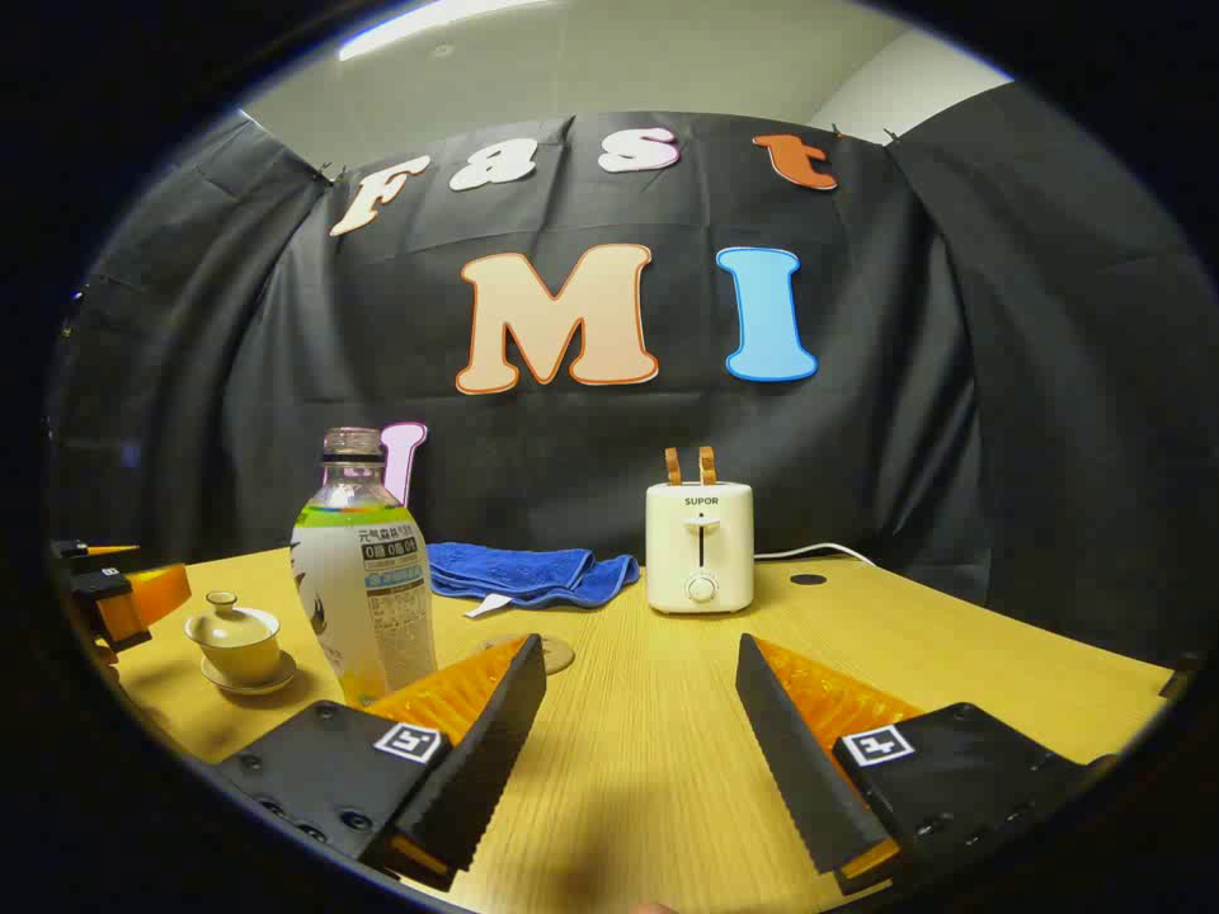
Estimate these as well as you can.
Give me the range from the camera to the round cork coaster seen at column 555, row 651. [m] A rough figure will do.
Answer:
0.36
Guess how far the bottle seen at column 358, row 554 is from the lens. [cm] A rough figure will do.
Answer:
13
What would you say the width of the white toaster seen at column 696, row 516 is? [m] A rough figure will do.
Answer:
0.13
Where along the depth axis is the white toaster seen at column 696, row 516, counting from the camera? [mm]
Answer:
457
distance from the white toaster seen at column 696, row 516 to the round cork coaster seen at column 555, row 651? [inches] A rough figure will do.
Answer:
9
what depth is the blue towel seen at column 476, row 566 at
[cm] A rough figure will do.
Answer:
56
